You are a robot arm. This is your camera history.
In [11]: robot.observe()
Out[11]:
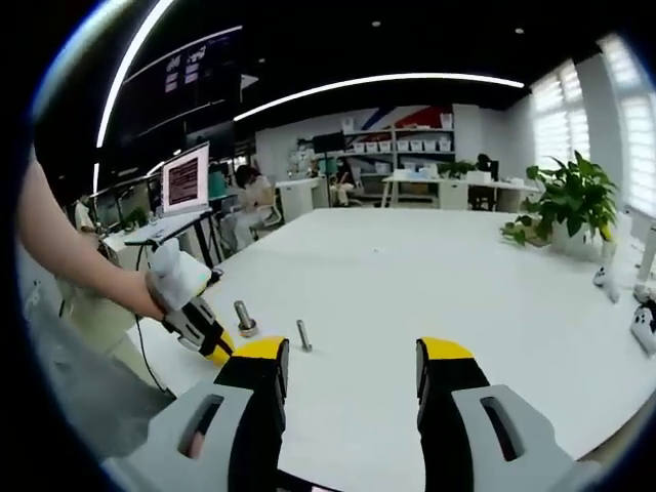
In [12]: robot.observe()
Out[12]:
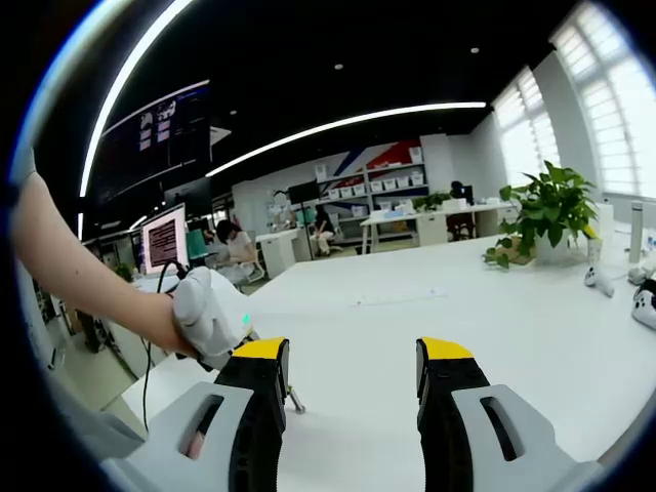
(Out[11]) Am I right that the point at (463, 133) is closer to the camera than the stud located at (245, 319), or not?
Nope.
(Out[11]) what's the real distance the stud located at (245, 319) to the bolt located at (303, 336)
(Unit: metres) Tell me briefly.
About 0.12 m, straight-line.
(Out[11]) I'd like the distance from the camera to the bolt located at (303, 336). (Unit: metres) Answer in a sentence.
I'd estimate 0.30 m.
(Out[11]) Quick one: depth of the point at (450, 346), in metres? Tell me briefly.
0.09 m or so.
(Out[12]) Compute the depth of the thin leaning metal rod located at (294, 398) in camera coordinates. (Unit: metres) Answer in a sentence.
The camera is 0.25 m from the thin leaning metal rod located at (294, 398).
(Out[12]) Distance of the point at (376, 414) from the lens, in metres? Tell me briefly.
Estimated at 0.24 m.
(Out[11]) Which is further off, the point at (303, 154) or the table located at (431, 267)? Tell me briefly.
Farther: the point at (303, 154)
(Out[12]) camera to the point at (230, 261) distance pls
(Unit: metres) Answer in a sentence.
The camera is 2.48 m from the point at (230, 261).
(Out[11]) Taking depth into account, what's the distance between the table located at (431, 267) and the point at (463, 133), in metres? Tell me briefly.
Roughly 5.45 m.
